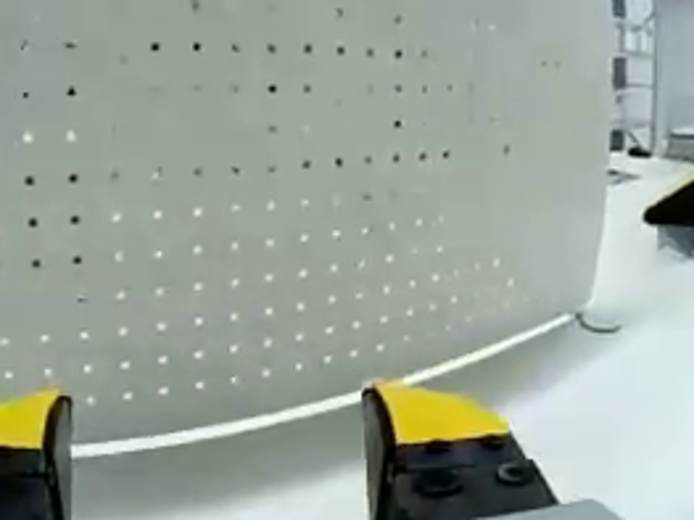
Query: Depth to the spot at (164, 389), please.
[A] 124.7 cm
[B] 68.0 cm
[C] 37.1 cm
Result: C
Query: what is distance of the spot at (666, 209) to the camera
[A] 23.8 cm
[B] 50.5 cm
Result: A
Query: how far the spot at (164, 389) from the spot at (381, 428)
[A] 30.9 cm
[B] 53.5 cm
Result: A
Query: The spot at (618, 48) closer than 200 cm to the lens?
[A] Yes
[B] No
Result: B
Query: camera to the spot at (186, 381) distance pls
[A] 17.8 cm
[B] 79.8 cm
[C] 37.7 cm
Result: C
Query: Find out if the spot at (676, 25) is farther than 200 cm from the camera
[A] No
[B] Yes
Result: B
